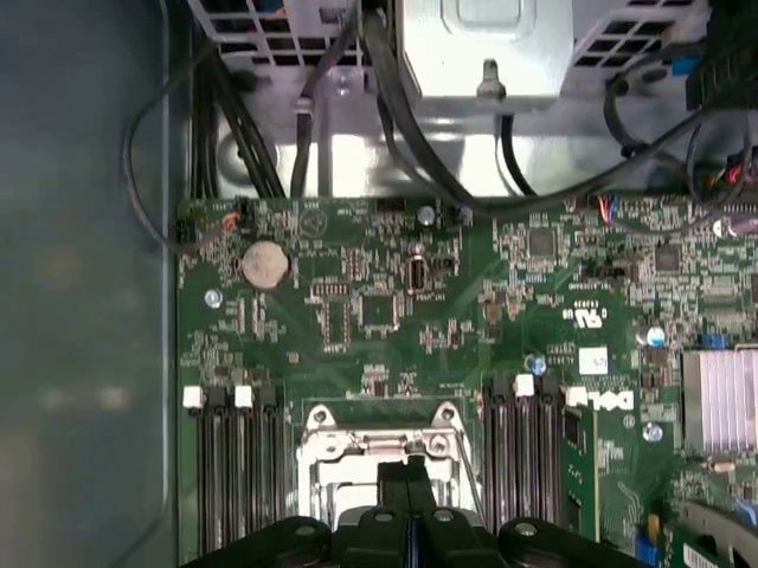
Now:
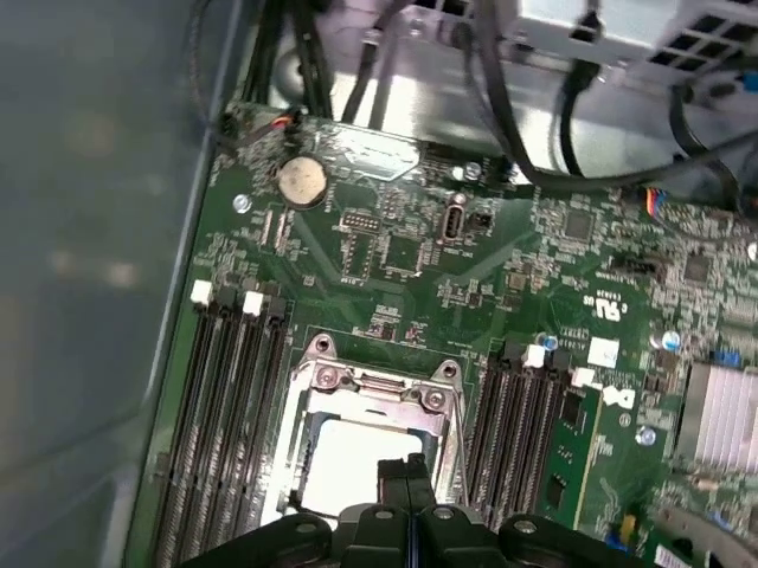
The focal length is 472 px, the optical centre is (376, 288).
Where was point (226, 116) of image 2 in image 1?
[179, 221]
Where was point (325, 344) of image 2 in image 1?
[322, 415]
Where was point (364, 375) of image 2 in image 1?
[366, 437]
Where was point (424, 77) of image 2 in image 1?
[361, 131]
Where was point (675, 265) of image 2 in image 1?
[645, 260]
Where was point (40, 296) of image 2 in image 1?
[31, 473]
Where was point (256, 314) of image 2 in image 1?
[249, 405]
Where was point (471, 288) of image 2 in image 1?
[451, 328]
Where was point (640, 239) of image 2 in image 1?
[605, 243]
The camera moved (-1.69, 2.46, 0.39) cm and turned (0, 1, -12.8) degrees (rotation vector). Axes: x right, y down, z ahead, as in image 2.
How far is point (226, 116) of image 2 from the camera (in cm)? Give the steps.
Match in image 1: (179, 221)
Lens distortion: small
Corrected for the turn = (179, 221) rotated by (0, -1, 12.8) degrees = (189, 177)
Disparity in y = 177 - 116 = 61 px
Pixels from centre = 177 - 288 = -111 px
Depth = (focal length * move down - pixels from centre * move ahead) / disparity = (472 * 2.46 - (-111) * 0.39) / 61 = (1161.12 - (-43.29)) / 61 = 1204.41 / 61 = 19.7 cm
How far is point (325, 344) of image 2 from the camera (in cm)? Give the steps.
Match in image 1: (322, 415)
Lens distortion: small
Corrected for the turn = (322, 415) rotated by (0, -1, 12.8) degrees = (287, 399)
Disparity in y = 399 - 344 = 55 px
Pixels from centre = 399 - 288 = 111 px
Depth = (focal length * move down - pixels from centre * move ahead) / disparity = (472 * 2.46 - 111 * 0.39) / 55 = (1161.12 - 43.29) / 55 = 1117.83 / 55 = 20.3 cm
